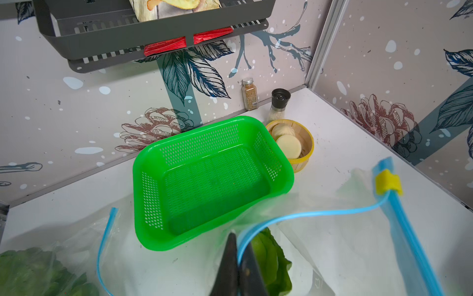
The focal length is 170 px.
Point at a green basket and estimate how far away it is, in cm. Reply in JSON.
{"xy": [209, 171], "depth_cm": 52.4}
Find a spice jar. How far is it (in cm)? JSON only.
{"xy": [248, 88], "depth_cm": 65.2}
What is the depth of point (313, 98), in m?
0.752
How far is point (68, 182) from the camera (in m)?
0.515
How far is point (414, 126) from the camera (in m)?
0.560
